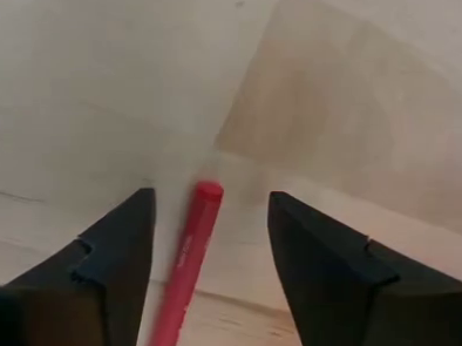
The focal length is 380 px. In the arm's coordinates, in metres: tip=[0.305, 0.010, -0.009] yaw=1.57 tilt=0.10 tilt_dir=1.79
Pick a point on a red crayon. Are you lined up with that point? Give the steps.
Red crayon: at (209, 190)
Going straight down, the gripper lands at: (216, 206)
Gap right in the image ≈ -0.002 m
Gap up in the image ≈ 0.006 m
Image right, in the arm's axes = (cos(yaw), sin(yaw)) = (cos(1.57), sin(1.57)) = (0.001, 1.000)
Image up, in the arm's axes = (-sin(yaw), cos(yaw)) = (-1.000, 0.001)
Move = gap right * image right + gap up * image up = -0.002 * (0.001, 1.000) + 0.006 * (-1.000, 0.001) = (-0.006, -0.002) m
Target = tip + move = (0.305, 0.010) + (-0.006, -0.002) = (0.299, 0.008) m
Distance to move = sqrt((-0.006)^2 + (-0.002)^2) = 0.006 m
Lined up (within 0.02 m)? 0.006 < 0.02, so yes
